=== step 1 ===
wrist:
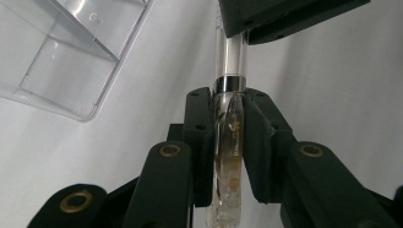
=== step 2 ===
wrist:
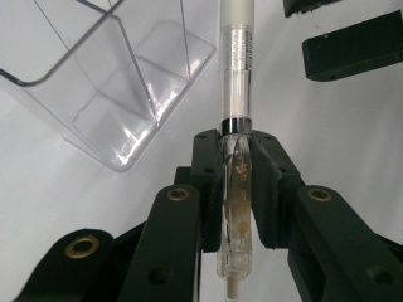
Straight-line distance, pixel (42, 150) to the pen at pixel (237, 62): 15 cm.
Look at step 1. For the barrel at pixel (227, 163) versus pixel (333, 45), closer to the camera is the barrel at pixel (227, 163).
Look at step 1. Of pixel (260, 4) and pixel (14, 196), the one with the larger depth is pixel (14, 196).
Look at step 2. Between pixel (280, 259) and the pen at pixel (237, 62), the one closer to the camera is the pen at pixel (237, 62).
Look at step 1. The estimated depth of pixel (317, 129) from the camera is 15 cm.
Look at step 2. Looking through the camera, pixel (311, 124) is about 20 cm away.
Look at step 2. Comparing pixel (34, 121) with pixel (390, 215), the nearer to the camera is pixel (390, 215).
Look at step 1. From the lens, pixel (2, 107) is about 17 cm away.
